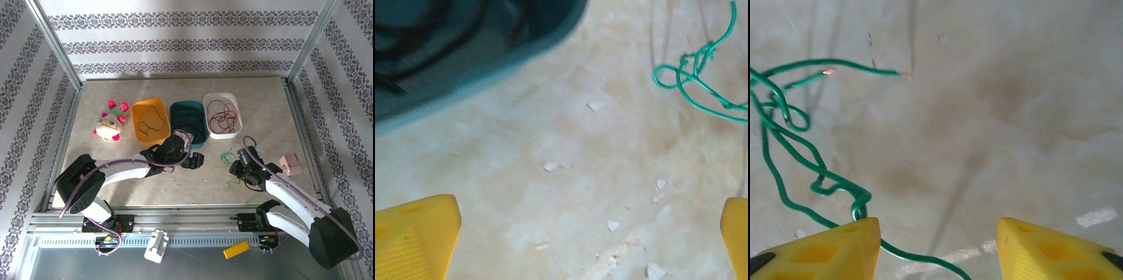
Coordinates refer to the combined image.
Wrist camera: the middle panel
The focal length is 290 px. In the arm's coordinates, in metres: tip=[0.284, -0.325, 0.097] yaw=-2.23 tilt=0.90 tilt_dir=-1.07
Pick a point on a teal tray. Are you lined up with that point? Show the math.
Teal tray: at (549, 9)
Spot straight below the gripper: (525, 210)
Error right in the picture ≈ -0.004 m
Error up in the picture ≈ 0.110 m
Picture right, in the arm's axes = (cos(yaw), sin(yaw)) = (cos(-2.23), sin(-2.23)) = (-0.612, -0.790)
Picture up, in the arm's axes = (-sin(yaw), cos(yaw)) = (0.790, -0.612)
Move = error right × picture right + error up × picture up = -0.004 × (-0.612, -0.790) + 0.110 × (0.790, -0.612) = (0.089, -0.064) m
Goal = tip + move = (0.284, -0.325) + (0.089, -0.064) = (0.373, -0.389) m
Length of the move = √(0.089² + (-0.064)²) = 0.110 m
Lined up (within 0.02 m)? 0.110 ≥ 0.02, so no
